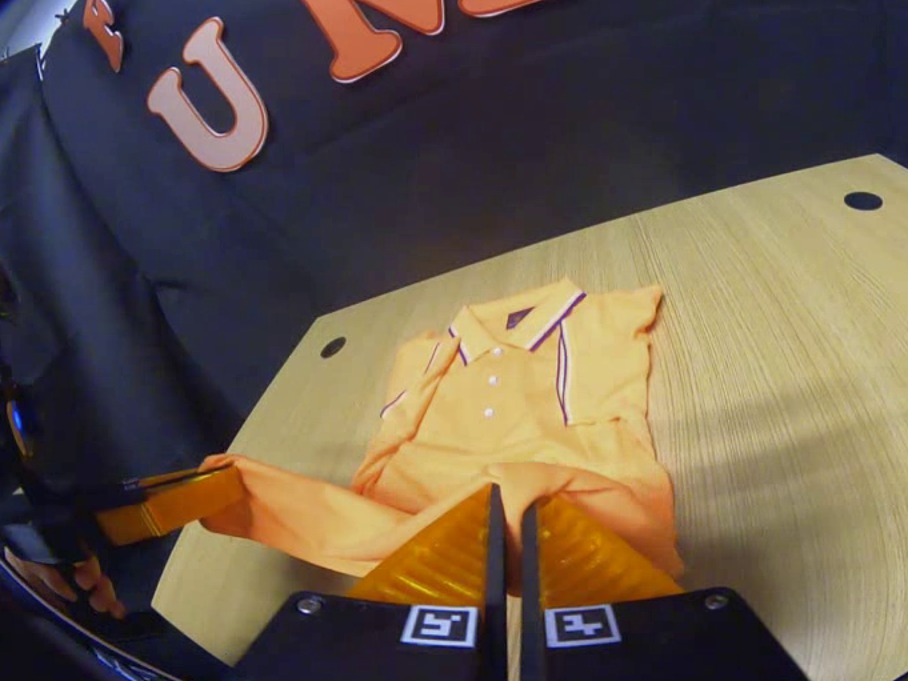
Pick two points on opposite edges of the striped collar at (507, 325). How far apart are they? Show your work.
True size ≈ 14.7 cm
Opposite edges: (456, 340), (575, 306)
Size in pixels = √((575 − 456)² + (340 − 306)²) = 124 px
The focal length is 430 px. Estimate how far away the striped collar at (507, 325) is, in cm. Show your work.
Distance = focal length × true size ÷ size in pixels = 430 × 14.7 ÷ 124 = 51.0 cm
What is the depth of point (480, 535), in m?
0.11
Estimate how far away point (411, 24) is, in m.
0.40
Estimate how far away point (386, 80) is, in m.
0.47
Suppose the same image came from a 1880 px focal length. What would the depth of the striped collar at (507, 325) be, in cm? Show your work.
Distance = focal length × true size ÷ size in pixels = 1880 × 14.7 ÷ 124 = 222.9 cm
